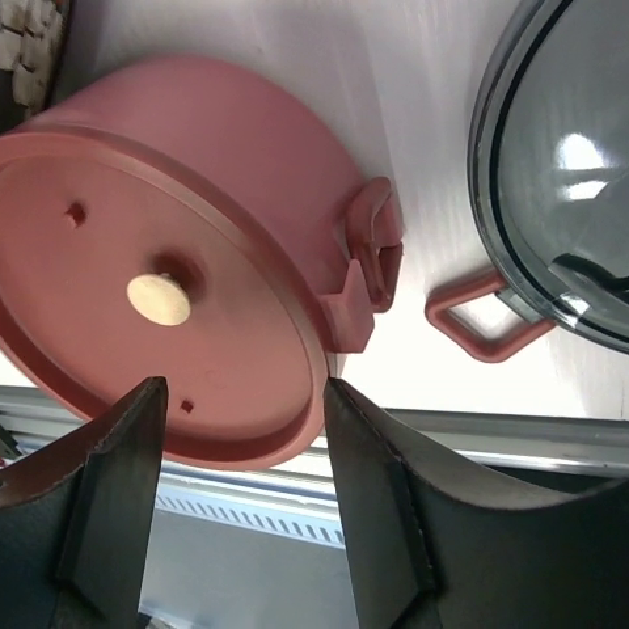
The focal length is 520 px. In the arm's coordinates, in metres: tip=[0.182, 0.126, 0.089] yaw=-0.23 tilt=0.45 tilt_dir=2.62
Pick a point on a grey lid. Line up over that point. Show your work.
Grey lid: pixel (592, 171)
Where the gripper would land: (266, 348)
Offset right in the picture ≈ 0.073 m
Offset up in the picture ≈ 0.052 m
Picture right, in the arm's axes = (cos(yaw), sin(yaw)) = (cos(-0.23), sin(-0.23)) = (0.974, -0.228)
Picture up, in the arm's axes = (-sin(yaw), cos(yaw)) = (0.228, 0.974)
Move = offset right · picture right + offset up · picture up = 0.073 · (0.974, -0.228) + 0.052 · (0.228, 0.974) = (0.083, 0.034) m
Target = tip + move = (0.182, 0.126) + (0.083, 0.034) = (0.265, 0.160) m
Length of the move = √(0.083² + 0.034²) = 0.090 m
Lined up before the move (within 0.02 m)? 0.090 ≥ 0.02, so no
